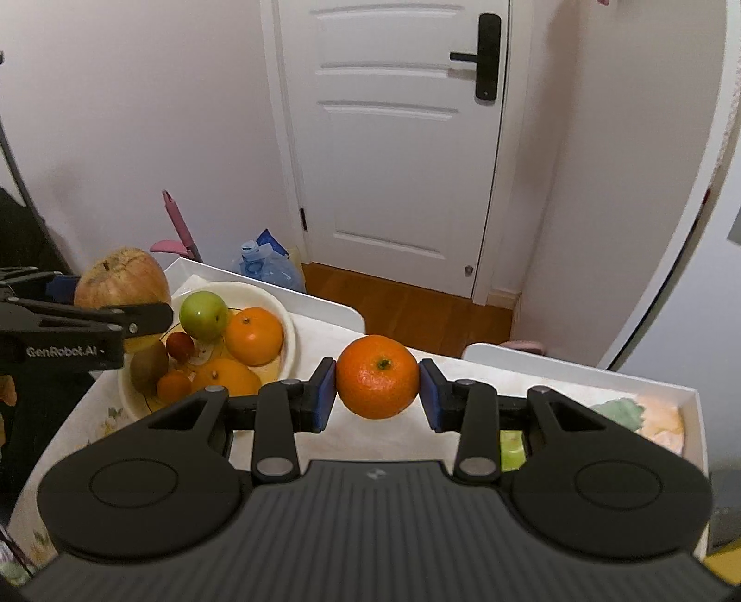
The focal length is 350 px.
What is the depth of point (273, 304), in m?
0.35
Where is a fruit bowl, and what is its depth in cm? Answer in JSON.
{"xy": [285, 320], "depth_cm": 33.4}
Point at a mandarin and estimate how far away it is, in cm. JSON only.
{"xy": [378, 383], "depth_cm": 12.5}
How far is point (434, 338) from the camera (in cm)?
130.7
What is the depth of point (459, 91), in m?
0.89
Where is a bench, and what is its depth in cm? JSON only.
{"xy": [394, 440], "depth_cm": 27.4}
